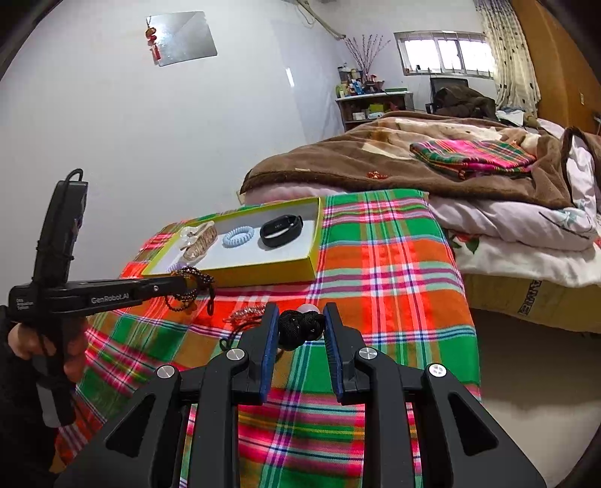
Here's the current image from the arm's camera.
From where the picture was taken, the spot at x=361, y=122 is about 206.2 cm away.
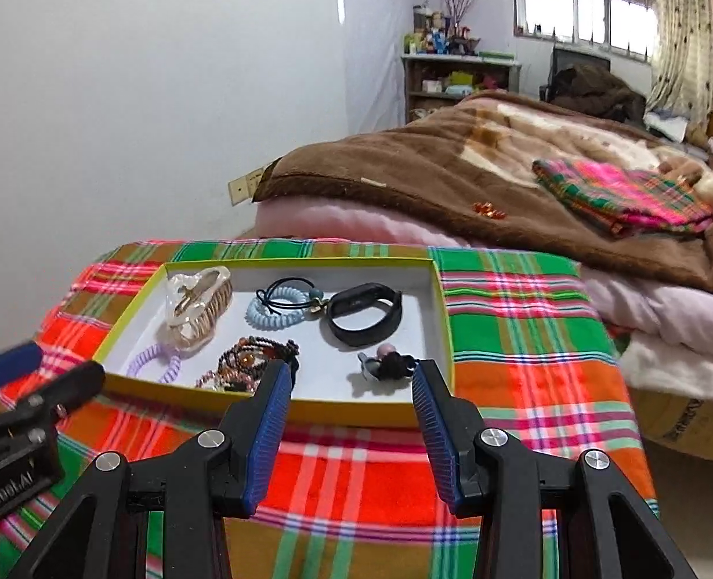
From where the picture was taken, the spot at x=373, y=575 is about 14.6 cm away.
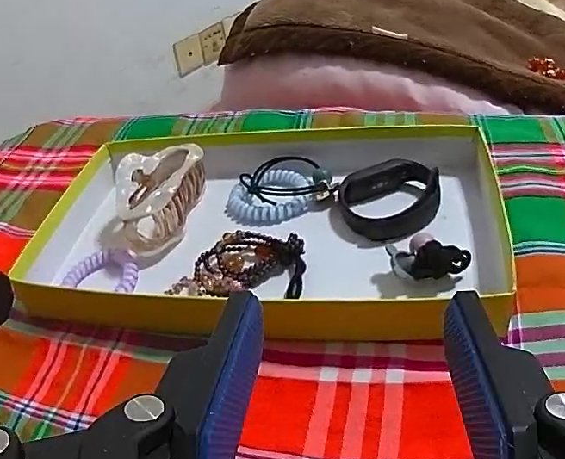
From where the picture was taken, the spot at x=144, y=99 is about 123.6 cm away.
